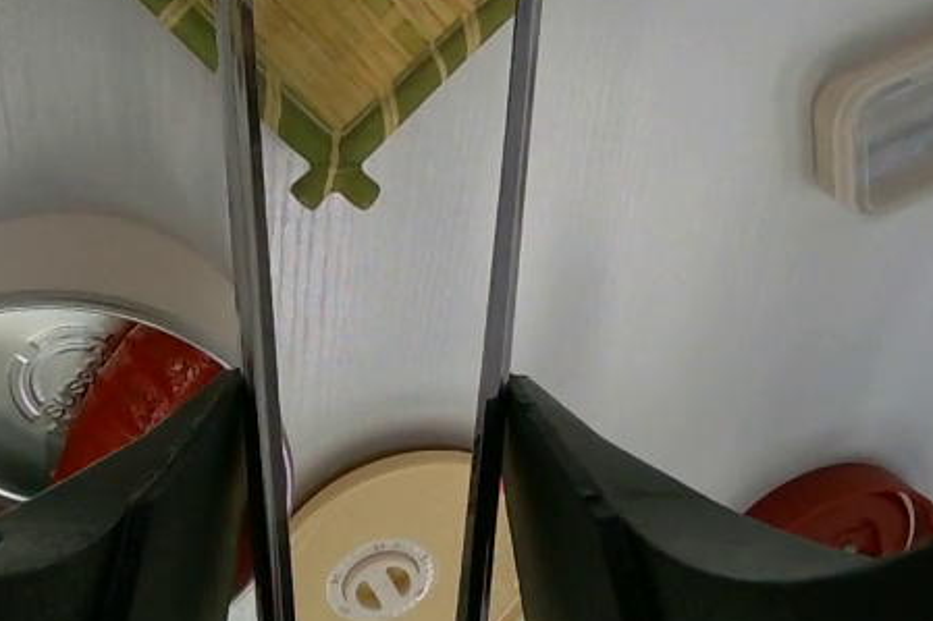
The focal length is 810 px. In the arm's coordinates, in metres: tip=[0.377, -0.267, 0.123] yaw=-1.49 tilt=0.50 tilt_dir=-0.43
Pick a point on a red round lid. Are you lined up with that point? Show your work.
Red round lid: at (850, 507)
Going straight down, the gripper lands at: (289, 208)
Error right in the image ≈ 0.245 m
Error up in the image ≈ -0.155 m
Image right, in the arm's axes = (cos(yaw), sin(yaw)) = (cos(-1.49), sin(-1.49)) = (0.081, -0.997)
Image up, in the arm's axes = (-sin(yaw), cos(yaw)) = (0.997, 0.081)
Move = error right × image right + error up × image up = 0.245 × (0.081, -0.997) + (-0.155) × (0.997, 0.081) = (-0.135, -0.257) m
Goal = tip + move = (0.377, -0.267) + (-0.135, -0.257) = (0.242, -0.524) m
Length of the move = √((-0.135)² + (-0.257)²) = 0.290 m
Lined up (within 0.02 m)? 0.290 ≥ 0.02, so no
